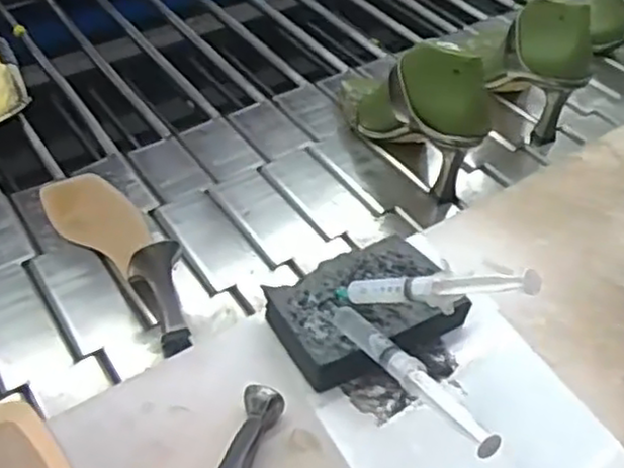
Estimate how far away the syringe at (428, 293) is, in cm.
46.2
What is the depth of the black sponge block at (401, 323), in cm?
53.9
